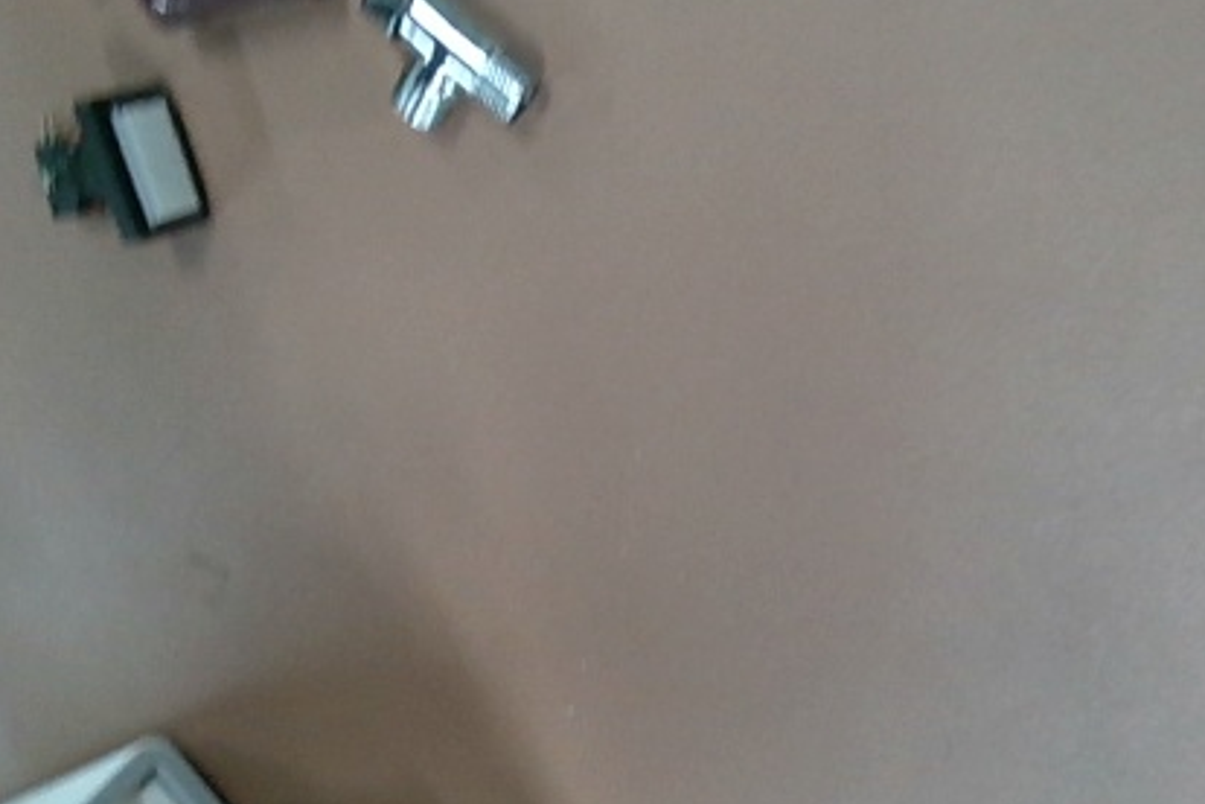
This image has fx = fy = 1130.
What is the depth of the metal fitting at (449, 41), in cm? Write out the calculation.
Physical size ~ 3.7 cm
Edges: (396, 95), (479, 12)
Size in the image = sqrt((479 - 396)**2 + (95 - 12)**2) = 117 px
Depth = focal length * physical size / size in the image = 1130 * 3.7 / 117 = 35.7 cm
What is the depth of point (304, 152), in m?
0.399
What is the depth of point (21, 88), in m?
0.420
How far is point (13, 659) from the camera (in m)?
0.571
